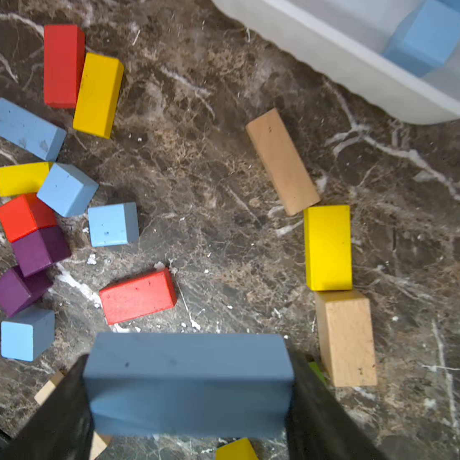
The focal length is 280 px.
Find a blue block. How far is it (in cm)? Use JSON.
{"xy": [186, 384], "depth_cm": 8.1}
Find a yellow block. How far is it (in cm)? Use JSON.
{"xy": [103, 71], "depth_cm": 22.9}
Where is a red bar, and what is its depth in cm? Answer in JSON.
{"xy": [63, 37], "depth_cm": 23.1}
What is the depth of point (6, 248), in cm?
26.5
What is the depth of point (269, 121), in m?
0.214
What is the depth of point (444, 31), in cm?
17.9
